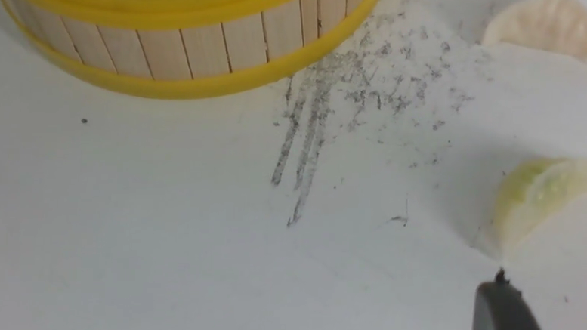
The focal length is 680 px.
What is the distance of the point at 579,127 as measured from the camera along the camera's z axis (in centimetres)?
31.8

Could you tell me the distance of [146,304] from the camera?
292 millimetres

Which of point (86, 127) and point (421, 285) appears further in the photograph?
point (86, 127)

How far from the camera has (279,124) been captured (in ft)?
1.091

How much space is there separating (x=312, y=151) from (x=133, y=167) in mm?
86

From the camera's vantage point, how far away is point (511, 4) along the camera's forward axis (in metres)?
0.358

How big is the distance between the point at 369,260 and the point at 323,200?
0.035 m

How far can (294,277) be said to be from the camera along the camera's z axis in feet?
0.961

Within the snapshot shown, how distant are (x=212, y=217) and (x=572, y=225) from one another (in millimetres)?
157

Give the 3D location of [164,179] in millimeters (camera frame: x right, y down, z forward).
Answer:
(-61, 7, 322)

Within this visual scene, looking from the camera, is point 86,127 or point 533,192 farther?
point 86,127

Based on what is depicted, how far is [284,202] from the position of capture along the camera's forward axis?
12.26 inches

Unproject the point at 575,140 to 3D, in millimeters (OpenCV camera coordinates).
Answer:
(129, -11, 315)

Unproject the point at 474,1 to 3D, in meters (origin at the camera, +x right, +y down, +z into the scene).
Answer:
(0.095, -0.086, 0.361)

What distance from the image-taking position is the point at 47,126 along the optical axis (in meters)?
0.343

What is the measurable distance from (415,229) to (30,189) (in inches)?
7.12

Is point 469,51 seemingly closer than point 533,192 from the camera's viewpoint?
No

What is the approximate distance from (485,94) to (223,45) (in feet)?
0.417

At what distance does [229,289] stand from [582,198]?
0.158 m

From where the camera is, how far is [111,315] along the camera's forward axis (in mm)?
291

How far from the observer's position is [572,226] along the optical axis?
0.295 metres
